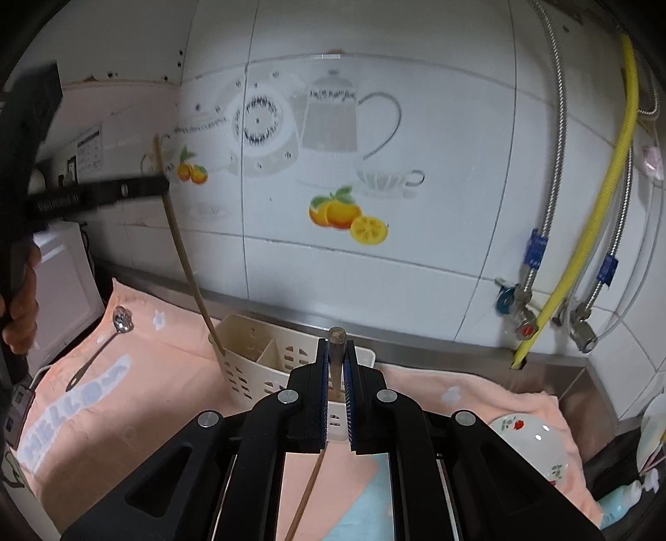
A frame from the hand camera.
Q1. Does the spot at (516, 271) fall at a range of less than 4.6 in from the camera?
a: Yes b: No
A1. b

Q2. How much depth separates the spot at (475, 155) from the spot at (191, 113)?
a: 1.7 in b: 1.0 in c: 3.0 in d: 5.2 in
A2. a

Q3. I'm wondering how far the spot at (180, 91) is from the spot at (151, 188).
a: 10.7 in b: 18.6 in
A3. a

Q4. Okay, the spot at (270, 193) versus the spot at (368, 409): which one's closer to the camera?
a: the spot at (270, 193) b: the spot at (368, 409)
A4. b

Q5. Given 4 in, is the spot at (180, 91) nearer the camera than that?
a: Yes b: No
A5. b

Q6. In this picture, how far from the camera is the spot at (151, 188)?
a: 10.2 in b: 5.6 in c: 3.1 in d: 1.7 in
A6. b

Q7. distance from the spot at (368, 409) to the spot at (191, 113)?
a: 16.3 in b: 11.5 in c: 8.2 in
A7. a

